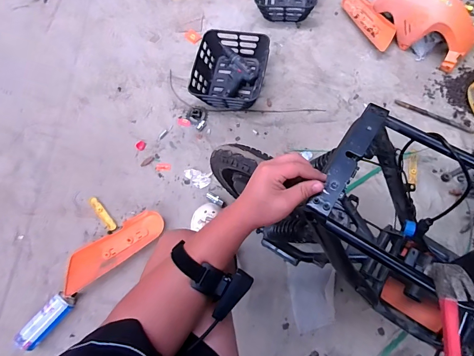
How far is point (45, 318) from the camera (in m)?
0.892
